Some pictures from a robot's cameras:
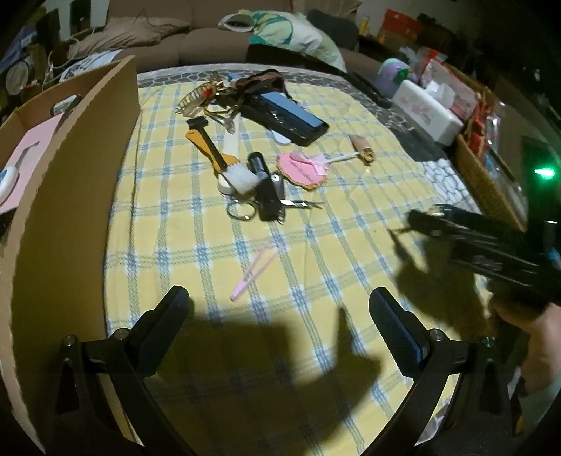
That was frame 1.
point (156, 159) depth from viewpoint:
18.6 cm
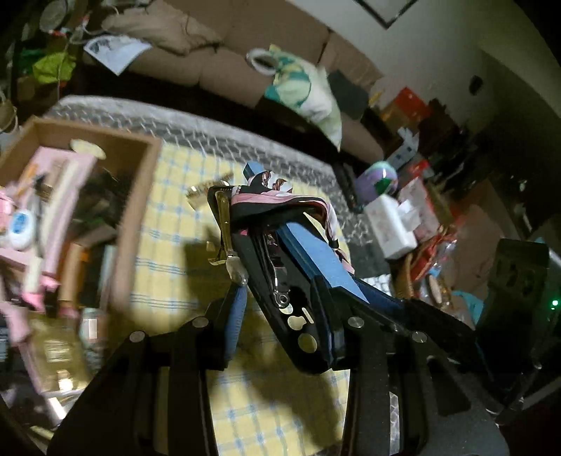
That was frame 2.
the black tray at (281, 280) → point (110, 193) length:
19.5 cm
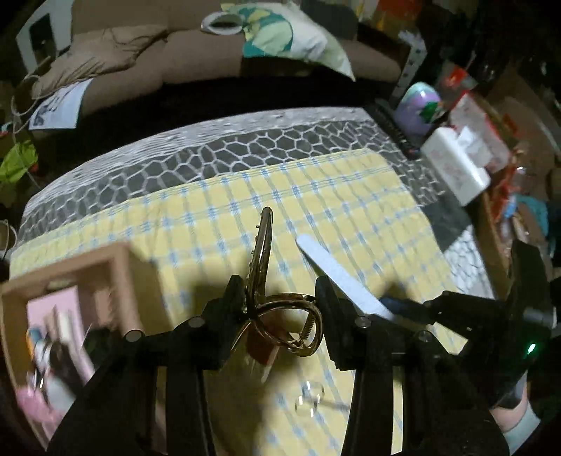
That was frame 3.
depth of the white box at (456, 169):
32.1 cm
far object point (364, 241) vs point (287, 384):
point (364, 241)
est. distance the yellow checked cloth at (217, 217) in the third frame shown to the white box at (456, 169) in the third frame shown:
45.6 cm
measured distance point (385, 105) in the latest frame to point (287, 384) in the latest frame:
58.6 cm
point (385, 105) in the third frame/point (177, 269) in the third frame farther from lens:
point (385, 105) in the third frame
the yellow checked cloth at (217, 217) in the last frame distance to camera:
25.6 cm
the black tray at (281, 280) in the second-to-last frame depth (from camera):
13.0 cm
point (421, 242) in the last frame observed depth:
29.0 cm
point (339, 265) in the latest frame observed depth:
22.8 cm
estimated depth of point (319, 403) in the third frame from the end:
10.3 cm
